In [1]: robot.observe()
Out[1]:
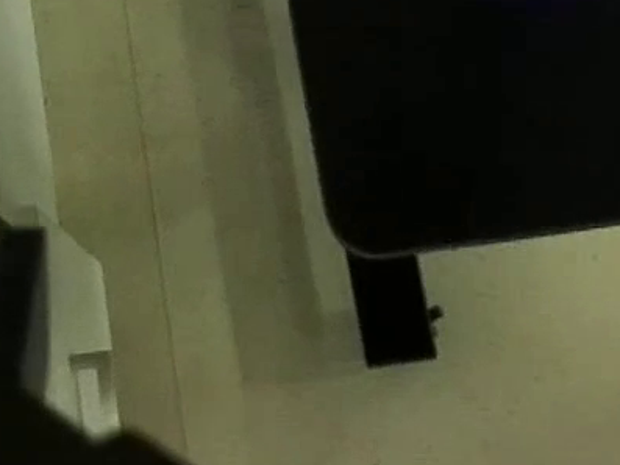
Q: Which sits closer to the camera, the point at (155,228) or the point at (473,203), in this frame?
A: Between the point at (155,228) and the point at (473,203), the one closer to the camera is the point at (473,203).
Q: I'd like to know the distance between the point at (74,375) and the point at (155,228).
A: The distance of the point at (74,375) from the point at (155,228) is about 0.44 metres.
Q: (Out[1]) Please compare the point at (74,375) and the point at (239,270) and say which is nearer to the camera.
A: Between the point at (74,375) and the point at (239,270), the lens is nearest to the point at (74,375).
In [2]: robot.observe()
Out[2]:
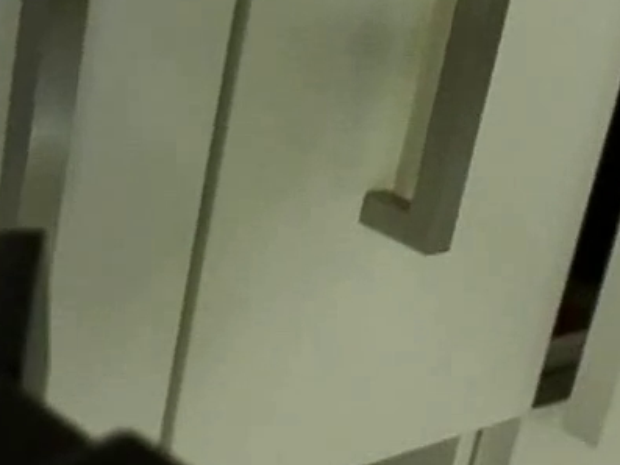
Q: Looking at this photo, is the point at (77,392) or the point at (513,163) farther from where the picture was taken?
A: Between the point at (77,392) and the point at (513,163), the greater distance from the camera belongs to the point at (513,163).
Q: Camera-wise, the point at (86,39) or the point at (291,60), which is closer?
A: In this photo, of the point at (86,39) and the point at (291,60), the one closer to the camera is the point at (86,39).
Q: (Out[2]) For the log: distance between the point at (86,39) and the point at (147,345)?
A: The real-world distance between the point at (86,39) and the point at (147,345) is approximately 0.11 metres.
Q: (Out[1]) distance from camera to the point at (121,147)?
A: Relative to the camera, the point at (121,147) sits at a depth of 1.33 metres.
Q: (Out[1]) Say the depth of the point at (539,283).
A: The depth of the point at (539,283) is 1.33 metres.
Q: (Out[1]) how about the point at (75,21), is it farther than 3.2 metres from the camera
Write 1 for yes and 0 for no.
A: 0
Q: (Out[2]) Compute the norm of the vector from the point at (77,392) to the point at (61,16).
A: From the point at (77,392) to the point at (61,16) it is 0.13 metres.
